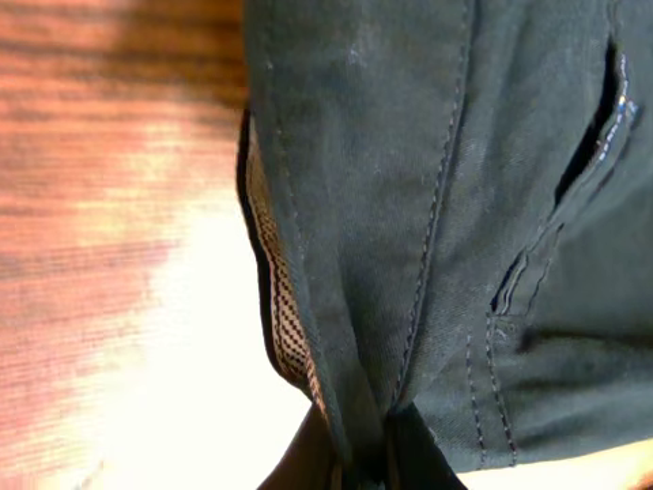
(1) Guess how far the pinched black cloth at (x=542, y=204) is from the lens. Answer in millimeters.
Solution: 195
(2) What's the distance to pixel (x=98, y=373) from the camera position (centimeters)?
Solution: 16.5
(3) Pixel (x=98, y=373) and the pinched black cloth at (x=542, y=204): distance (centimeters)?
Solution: 19.4
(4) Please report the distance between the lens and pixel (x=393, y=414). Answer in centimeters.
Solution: 7.4
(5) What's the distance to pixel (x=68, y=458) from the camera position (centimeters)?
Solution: 17.6
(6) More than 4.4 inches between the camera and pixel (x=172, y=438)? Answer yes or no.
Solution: Yes.
